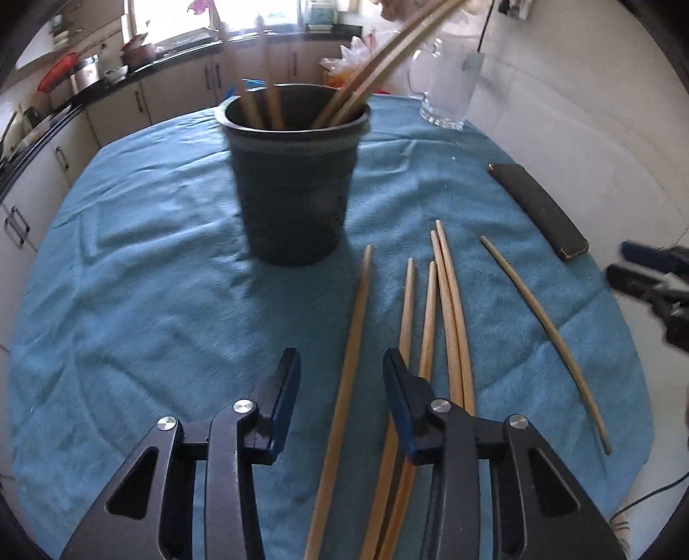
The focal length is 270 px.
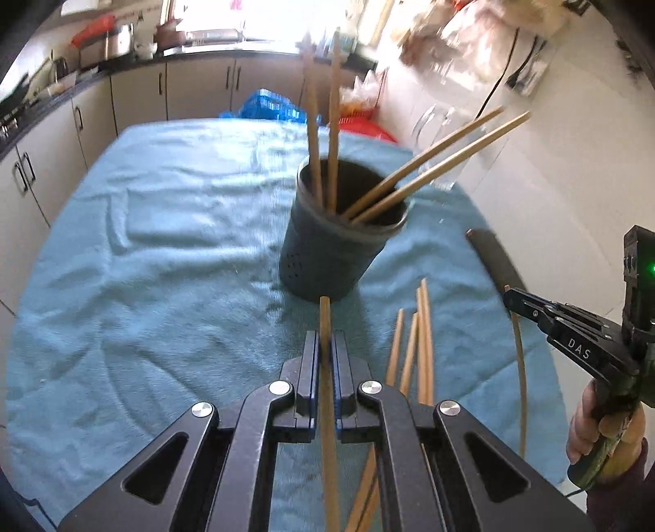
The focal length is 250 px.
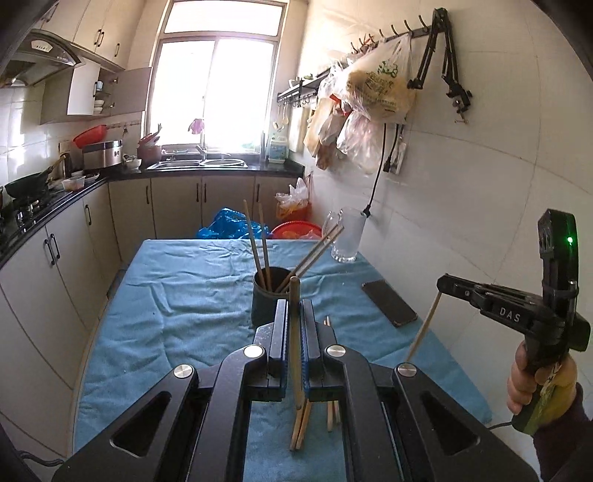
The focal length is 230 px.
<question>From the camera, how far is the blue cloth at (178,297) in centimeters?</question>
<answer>44.0 centimetres</answer>
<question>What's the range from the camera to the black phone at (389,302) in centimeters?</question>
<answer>52.3 centimetres</answer>
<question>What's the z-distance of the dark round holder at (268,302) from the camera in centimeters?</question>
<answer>37.0 centimetres</answer>
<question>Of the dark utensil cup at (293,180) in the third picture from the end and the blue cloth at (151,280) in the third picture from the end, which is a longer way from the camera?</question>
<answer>the blue cloth</answer>
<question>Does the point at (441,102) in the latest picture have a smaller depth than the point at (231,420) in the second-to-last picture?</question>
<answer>no</answer>
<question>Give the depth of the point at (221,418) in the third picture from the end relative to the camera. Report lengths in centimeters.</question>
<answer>6.8 centimetres</answer>
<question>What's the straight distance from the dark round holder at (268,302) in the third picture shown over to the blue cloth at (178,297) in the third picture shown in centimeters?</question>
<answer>21.9 centimetres</answer>
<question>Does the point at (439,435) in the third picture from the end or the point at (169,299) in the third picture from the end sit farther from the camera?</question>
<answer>the point at (169,299) in the third picture from the end</answer>
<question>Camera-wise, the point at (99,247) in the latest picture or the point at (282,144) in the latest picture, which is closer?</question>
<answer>the point at (99,247) in the latest picture</answer>
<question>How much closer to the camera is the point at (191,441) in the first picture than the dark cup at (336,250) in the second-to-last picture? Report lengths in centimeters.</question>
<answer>10.2 centimetres</answer>
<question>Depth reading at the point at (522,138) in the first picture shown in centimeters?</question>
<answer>39.6 centimetres</answer>
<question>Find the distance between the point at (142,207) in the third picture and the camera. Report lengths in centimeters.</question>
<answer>133.1 centimetres</answer>
